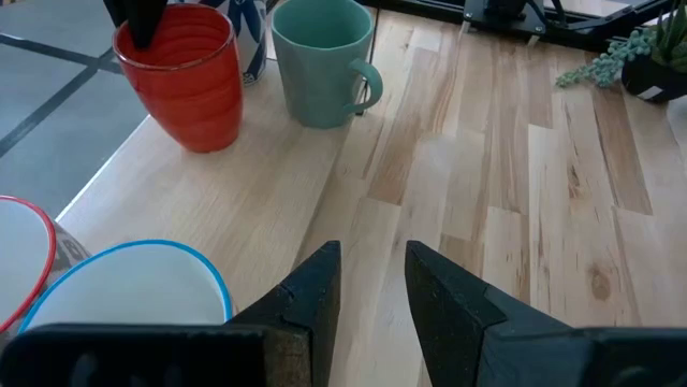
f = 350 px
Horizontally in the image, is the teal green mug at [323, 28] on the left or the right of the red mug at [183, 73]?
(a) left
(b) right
(b)
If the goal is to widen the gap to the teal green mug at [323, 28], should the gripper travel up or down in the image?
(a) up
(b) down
(b)
